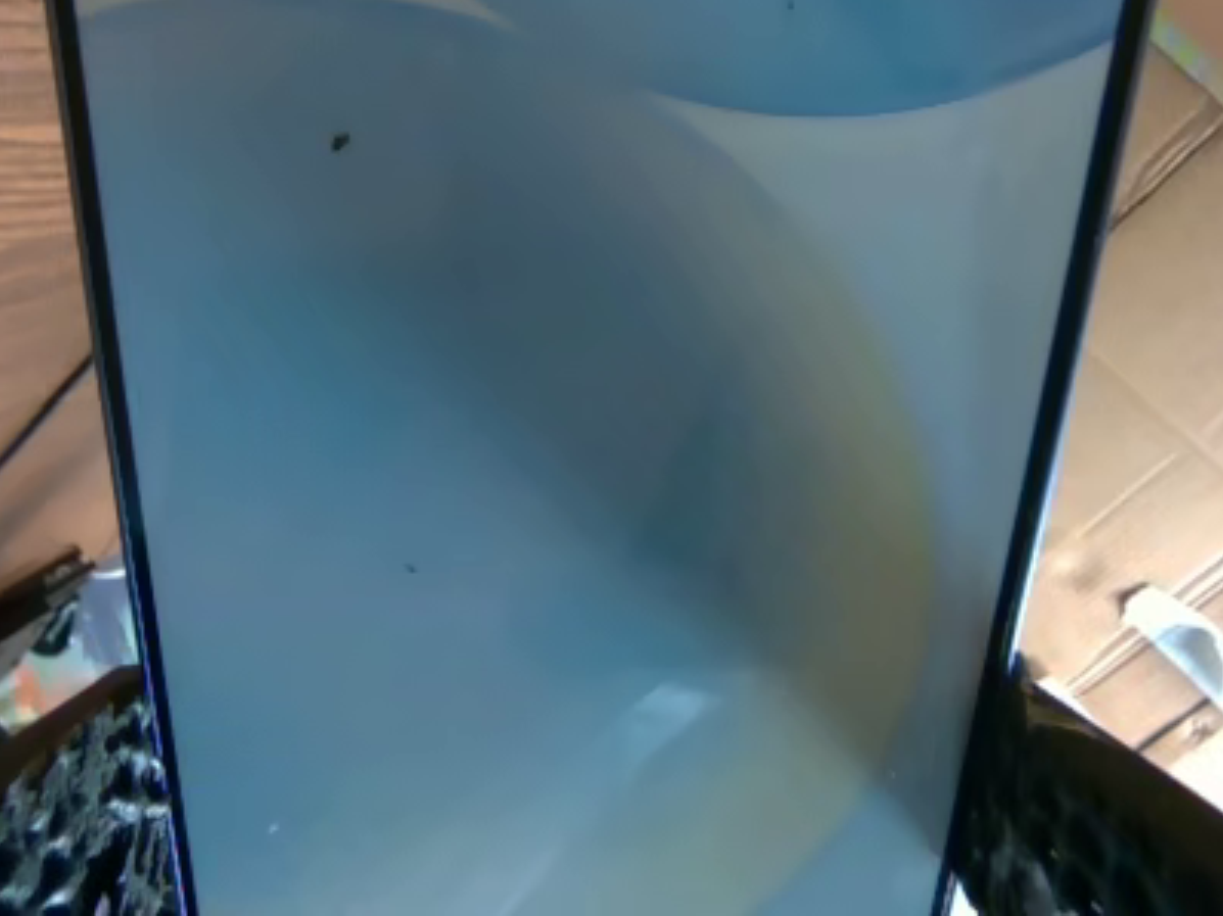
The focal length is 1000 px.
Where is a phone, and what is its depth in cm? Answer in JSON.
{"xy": [586, 366], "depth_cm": 7.7}
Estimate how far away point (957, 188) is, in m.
0.072
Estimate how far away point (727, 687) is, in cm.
8.8
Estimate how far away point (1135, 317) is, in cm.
86.6
